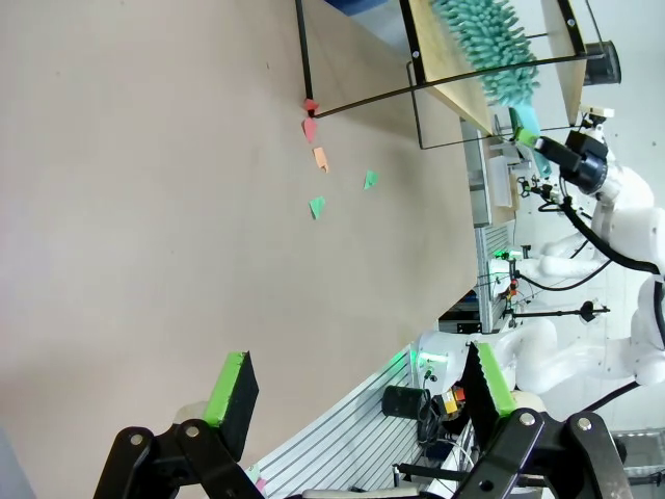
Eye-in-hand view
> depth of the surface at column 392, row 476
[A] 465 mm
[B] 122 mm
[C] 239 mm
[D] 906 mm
[D]
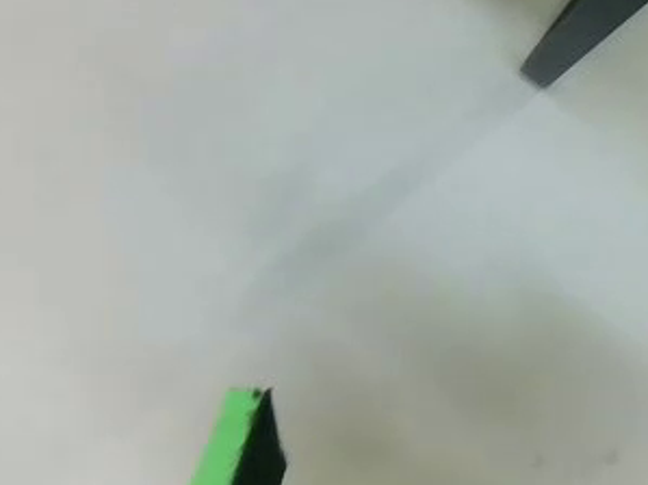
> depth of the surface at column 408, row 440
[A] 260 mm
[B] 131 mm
[A]
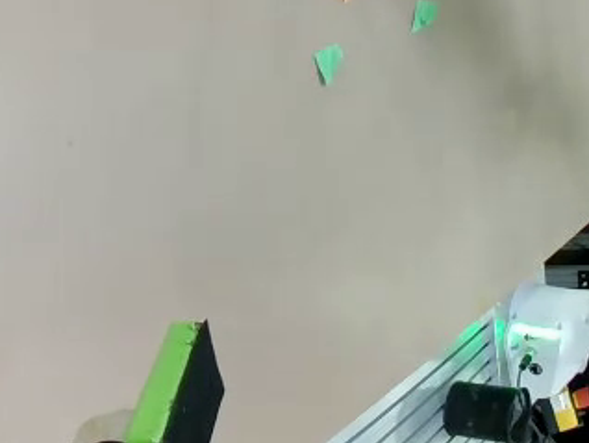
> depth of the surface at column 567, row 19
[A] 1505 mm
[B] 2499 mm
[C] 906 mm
[C]
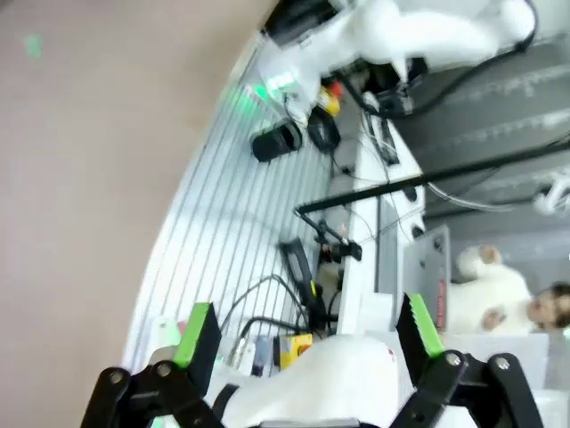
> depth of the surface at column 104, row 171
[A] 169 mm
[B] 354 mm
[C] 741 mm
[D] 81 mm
[B]
